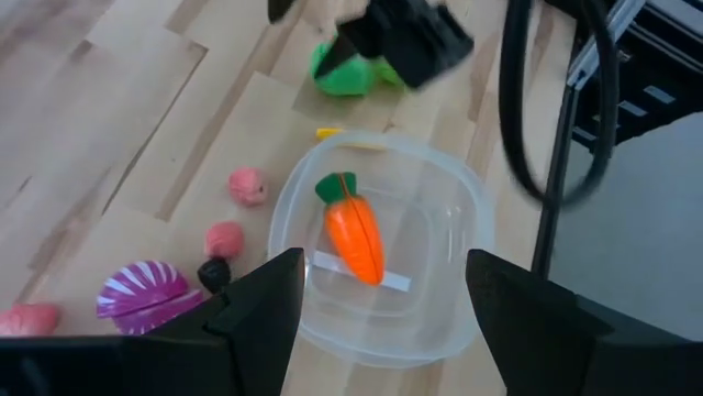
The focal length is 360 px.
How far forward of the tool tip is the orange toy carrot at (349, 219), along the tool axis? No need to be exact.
6 inches ahead.
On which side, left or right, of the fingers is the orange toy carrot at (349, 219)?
Left, that's it.
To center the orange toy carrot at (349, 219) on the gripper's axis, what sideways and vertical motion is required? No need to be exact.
Shift 1 inch to the left and 2 inches down.
